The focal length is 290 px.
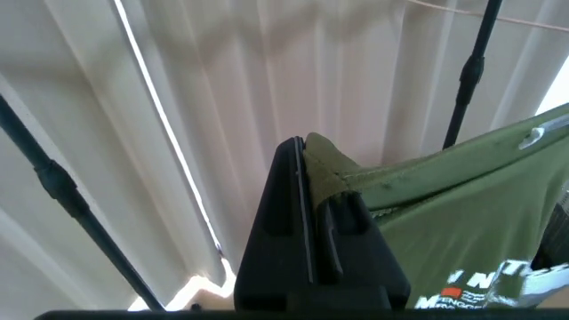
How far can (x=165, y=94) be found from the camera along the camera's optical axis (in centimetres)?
60.3

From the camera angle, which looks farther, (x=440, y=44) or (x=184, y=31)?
(x=440, y=44)

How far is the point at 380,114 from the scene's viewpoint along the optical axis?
0.847m

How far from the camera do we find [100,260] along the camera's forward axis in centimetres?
85.1

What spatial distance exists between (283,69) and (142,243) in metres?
0.633

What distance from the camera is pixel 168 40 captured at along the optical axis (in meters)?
0.568

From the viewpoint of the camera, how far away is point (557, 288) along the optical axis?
2.068 feet

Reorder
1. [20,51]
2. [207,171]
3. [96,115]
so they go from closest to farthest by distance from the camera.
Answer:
[20,51]
[96,115]
[207,171]

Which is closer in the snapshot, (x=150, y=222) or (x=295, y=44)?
(x=295, y=44)

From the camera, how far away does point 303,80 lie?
28.06 inches

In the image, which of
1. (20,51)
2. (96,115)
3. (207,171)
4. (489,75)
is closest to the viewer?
(20,51)

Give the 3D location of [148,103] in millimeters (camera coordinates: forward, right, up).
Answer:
(603, -271, 106)

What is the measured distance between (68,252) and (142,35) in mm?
630

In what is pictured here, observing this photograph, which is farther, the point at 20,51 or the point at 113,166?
the point at 113,166

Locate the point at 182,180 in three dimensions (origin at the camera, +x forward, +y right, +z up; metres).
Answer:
(0.744, -0.248, -0.069)

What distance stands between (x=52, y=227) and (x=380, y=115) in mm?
926

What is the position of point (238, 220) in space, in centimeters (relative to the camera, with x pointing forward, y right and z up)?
(94.9, -13.3, -21.9)

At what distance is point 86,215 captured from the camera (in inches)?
16.66

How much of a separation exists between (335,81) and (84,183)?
2.168ft

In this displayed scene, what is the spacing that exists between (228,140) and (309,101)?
23.4 centimetres

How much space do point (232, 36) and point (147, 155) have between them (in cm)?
35.0

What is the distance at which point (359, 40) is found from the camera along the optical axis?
28.53 inches

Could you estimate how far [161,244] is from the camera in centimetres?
89.8
